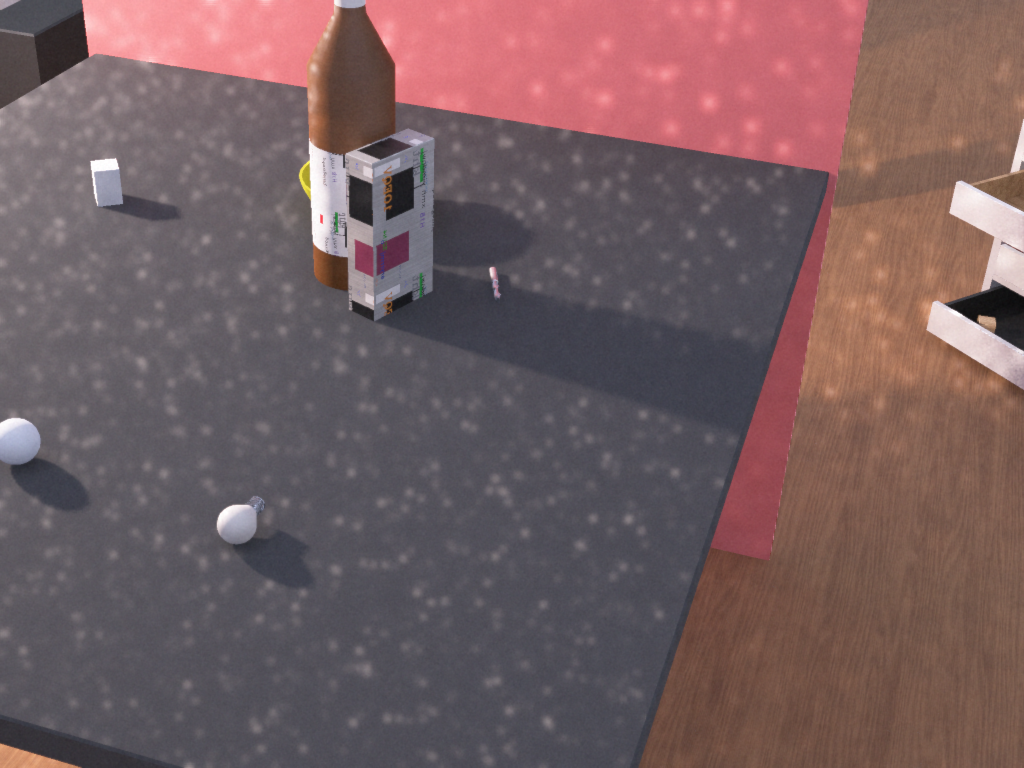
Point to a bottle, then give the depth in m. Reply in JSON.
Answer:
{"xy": [344, 124], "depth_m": 1.419}

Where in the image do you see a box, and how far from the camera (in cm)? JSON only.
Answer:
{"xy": [390, 223], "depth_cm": 142.9}

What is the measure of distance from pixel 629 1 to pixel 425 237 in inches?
20.28

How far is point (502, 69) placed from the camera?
190.1 cm

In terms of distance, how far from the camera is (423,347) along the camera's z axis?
1430mm

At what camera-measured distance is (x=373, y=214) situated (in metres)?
1.403

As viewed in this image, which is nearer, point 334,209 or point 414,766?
point 414,766

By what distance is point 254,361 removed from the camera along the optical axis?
1.395 m

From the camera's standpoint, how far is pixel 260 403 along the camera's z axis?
4.375 feet

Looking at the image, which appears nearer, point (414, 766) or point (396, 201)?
point (414, 766)

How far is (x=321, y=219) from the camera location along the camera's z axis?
1.489 m

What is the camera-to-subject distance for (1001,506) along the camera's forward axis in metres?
2.313

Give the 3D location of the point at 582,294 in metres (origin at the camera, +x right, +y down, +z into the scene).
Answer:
(0.075, -0.096, 1.535)

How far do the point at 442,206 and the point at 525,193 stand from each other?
108mm

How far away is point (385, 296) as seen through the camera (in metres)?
1.466

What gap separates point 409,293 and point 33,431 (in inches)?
16.78

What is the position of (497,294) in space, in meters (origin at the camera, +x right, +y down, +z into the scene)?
(-0.015, -0.094, 1.516)

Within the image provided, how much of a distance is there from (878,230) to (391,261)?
194.3 cm

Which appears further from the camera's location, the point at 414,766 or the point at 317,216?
the point at 317,216
